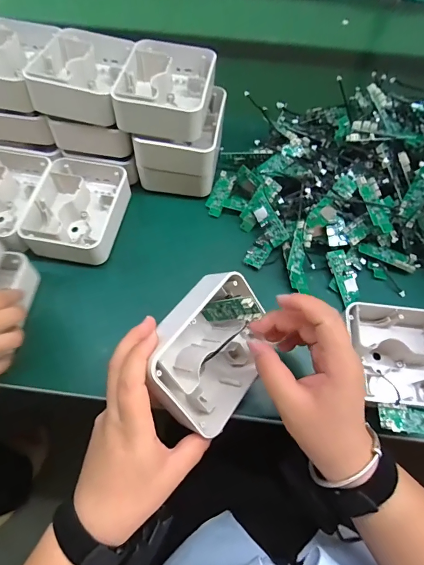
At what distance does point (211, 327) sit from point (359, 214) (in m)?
0.225

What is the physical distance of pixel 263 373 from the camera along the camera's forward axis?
0.295m

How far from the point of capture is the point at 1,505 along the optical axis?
812 mm

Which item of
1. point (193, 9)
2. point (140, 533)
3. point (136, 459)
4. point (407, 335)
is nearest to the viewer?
point (136, 459)

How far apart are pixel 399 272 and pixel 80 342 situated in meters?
0.390

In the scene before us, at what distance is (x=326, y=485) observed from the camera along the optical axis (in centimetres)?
29.0

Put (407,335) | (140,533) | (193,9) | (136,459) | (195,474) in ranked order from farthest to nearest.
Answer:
(193,9)
(195,474)
(407,335)
(140,533)
(136,459)

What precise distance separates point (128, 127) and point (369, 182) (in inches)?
11.32

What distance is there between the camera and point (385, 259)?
427 millimetres

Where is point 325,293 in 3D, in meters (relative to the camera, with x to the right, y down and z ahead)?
(0.135, 0.013, 0.423)

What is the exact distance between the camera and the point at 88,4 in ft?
2.710

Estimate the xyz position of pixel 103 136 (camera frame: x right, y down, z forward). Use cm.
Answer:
(-13.2, -17.7, 43.2)

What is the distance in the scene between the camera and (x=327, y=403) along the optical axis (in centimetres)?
27.0

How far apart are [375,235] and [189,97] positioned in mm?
280

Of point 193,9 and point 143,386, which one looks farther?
point 193,9

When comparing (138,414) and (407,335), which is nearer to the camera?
(138,414)

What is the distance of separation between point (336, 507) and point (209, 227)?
12.90 inches

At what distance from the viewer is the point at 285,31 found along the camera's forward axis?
85.0 centimetres

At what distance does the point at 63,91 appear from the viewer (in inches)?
15.47

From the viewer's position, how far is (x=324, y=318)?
0.895ft

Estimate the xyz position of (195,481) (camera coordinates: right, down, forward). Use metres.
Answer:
(-0.022, 0.278, 0.498)

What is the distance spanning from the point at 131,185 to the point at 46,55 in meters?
0.169

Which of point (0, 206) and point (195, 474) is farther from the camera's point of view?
point (195, 474)
